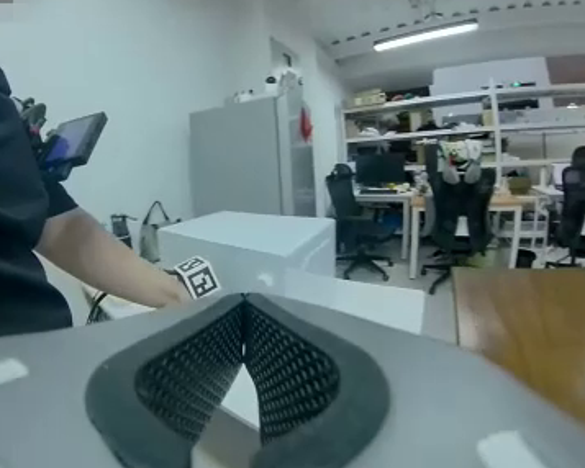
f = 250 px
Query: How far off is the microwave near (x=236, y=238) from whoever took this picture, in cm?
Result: 60.3 centimeters, roughly.
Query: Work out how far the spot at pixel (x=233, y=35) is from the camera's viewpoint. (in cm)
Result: Maybe 143.4 centimeters.
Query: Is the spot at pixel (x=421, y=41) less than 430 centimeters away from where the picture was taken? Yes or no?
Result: yes
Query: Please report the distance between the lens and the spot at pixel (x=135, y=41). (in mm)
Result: Roughly 861 millimeters from the viewpoint.
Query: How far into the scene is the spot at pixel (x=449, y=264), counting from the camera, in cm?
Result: Its depth is about 233.1 centimeters.
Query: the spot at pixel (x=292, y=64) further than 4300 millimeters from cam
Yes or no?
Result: no
